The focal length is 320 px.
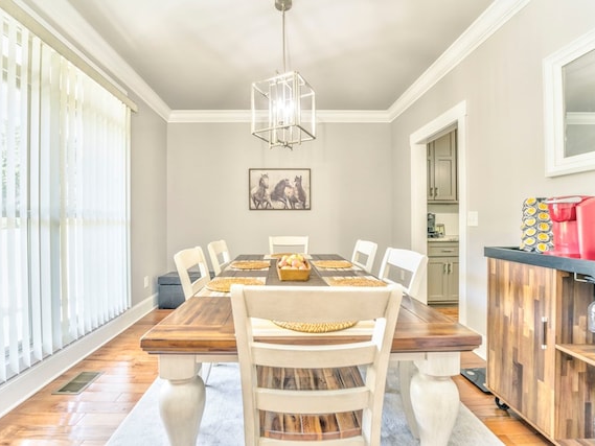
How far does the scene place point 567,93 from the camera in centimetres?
170

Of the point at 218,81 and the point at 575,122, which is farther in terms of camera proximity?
the point at 218,81

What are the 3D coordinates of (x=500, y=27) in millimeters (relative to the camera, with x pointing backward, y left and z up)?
(-2200, -1373, 1328)

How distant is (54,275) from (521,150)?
10.2 feet

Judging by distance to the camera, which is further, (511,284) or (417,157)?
(417,157)

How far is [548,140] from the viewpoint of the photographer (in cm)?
180

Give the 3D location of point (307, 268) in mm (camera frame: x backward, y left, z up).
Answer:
(-1739, -55, -252)

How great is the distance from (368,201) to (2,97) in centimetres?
376

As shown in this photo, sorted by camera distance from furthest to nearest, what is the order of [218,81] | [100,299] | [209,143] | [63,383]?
1. [209,143]
2. [218,81]
3. [100,299]
4. [63,383]

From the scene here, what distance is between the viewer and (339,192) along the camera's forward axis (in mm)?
4334

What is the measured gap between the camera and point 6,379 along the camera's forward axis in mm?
1658

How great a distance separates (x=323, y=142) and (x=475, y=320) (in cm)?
276

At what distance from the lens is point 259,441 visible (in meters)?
0.85

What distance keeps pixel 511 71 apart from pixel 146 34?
261cm

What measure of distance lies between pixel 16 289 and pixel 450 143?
4414 millimetres

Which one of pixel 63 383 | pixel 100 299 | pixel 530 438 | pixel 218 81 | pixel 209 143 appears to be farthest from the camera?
pixel 209 143

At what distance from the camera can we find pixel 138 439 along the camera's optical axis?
1481 millimetres

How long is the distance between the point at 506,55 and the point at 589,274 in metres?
1.64

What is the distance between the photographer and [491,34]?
2285 mm

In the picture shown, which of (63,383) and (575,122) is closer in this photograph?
(575,122)

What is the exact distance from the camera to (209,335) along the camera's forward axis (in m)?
0.94

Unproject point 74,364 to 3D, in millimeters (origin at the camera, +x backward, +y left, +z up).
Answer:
(-2224, 1612, -1020)

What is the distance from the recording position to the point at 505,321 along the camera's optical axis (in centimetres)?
170
